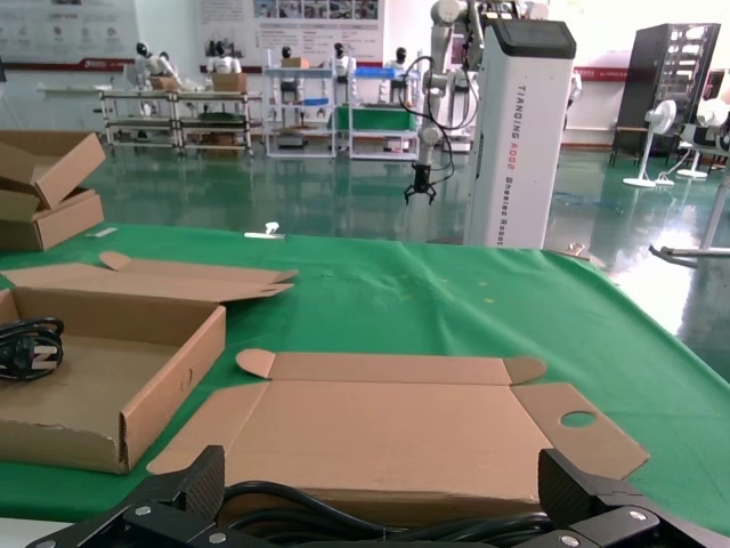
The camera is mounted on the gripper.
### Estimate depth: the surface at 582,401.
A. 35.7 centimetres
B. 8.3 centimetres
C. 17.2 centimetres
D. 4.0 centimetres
A. 35.7 centimetres

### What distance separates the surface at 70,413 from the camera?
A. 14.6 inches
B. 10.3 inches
A. 14.6 inches

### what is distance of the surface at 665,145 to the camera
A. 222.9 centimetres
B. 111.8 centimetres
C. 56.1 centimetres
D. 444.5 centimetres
D. 444.5 centimetres

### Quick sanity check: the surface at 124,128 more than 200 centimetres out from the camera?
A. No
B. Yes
B. Yes

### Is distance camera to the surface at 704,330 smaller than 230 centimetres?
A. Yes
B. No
A. Yes

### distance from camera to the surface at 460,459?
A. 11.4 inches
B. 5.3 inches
A. 11.4 inches

